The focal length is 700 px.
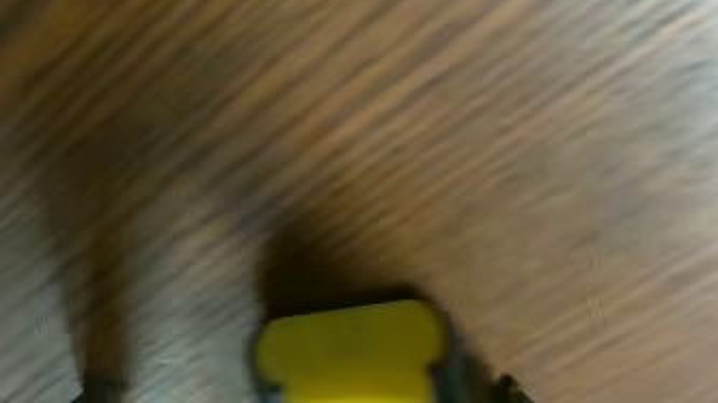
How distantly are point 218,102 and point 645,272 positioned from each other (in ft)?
0.19

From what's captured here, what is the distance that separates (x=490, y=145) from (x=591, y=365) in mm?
41

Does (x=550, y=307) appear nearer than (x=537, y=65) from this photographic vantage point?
No

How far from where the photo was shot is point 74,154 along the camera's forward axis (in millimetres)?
71

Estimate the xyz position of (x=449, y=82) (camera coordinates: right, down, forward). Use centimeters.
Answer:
(0.9, -1.2, 7.1)

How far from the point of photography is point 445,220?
3.20 inches

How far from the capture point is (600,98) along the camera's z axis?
74 mm

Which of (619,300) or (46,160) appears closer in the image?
(46,160)

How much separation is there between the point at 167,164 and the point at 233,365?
1.26 inches

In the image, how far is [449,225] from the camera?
0.268 ft

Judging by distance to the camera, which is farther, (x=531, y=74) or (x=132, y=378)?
(x=132, y=378)

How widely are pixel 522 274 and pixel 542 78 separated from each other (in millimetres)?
27

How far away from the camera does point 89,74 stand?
0.07m

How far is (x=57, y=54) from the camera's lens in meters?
0.06

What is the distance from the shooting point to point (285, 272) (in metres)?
0.08

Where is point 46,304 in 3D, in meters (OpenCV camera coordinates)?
(-0.038, 0.013, 0.083)

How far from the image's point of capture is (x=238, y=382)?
9.4 centimetres

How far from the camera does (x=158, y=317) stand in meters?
0.09

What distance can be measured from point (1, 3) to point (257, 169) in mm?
30

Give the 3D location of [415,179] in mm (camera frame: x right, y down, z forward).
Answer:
(6, -2, 78)
